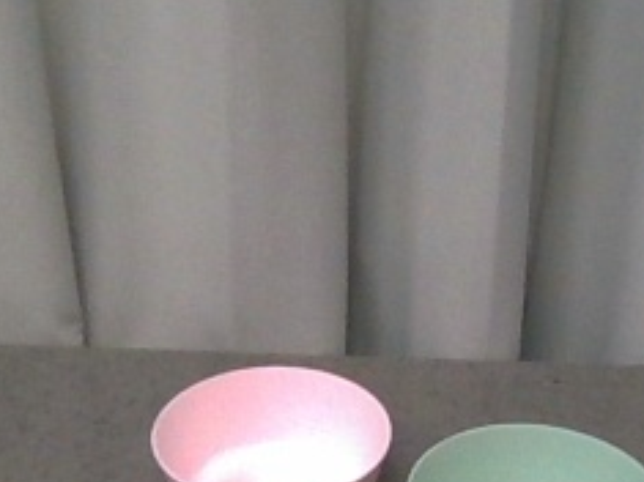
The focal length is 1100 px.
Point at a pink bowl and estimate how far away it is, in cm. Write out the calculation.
Pixel: (269, 450)
Edges: (160, 462), (379, 462)
Size in the image = 379 - 160 = 219 px
True size ≈ 11.1 cm
Distance = focal length · true size / size in the image = 1100 · 11.1 / 219 = 55.8 cm
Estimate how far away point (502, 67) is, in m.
0.604
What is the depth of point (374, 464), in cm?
52.4
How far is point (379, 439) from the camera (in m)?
0.557
